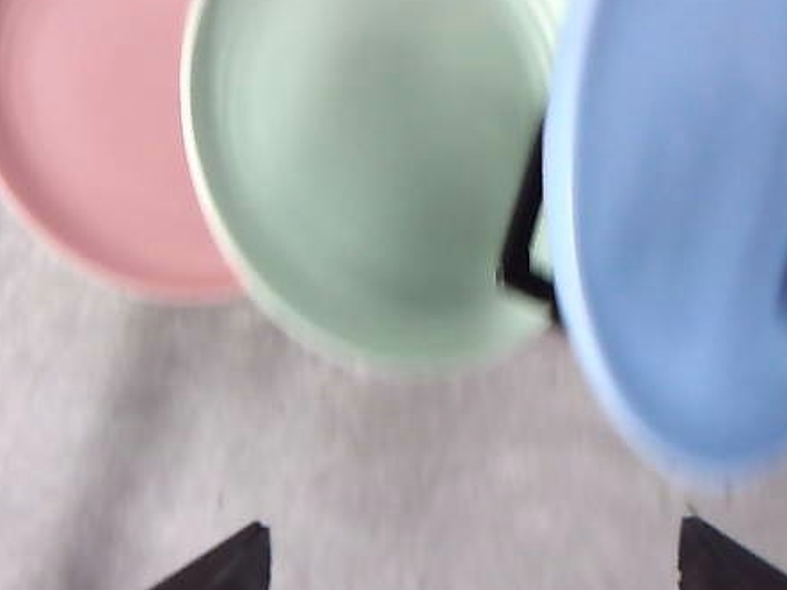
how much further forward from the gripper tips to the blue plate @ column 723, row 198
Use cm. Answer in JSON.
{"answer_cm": 16.5}
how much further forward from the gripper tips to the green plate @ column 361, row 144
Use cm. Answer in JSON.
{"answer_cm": 23.3}
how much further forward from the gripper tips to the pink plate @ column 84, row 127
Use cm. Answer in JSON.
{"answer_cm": 30.6}
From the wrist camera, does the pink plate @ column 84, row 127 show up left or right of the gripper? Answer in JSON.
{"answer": "left"}
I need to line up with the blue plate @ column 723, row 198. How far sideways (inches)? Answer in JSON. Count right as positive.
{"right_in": 3.3}
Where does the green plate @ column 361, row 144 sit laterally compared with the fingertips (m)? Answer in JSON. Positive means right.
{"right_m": -0.045}
